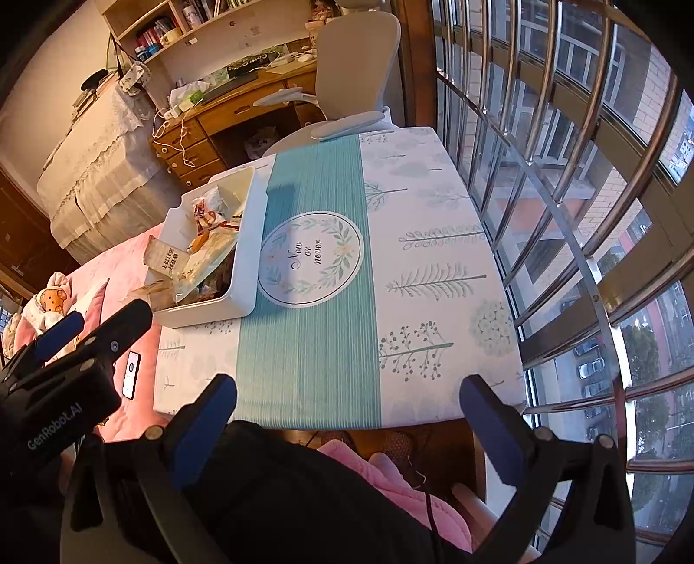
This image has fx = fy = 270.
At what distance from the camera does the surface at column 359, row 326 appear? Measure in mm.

around 391 millimeters

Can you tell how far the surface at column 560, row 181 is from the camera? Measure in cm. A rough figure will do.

around 31 centimeters

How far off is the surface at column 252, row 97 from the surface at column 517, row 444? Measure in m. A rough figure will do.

around 1.42 meters

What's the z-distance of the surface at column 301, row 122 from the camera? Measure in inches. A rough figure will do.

around 44 inches

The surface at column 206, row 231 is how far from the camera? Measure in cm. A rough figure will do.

around 47 centimeters

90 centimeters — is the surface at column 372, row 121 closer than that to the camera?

yes

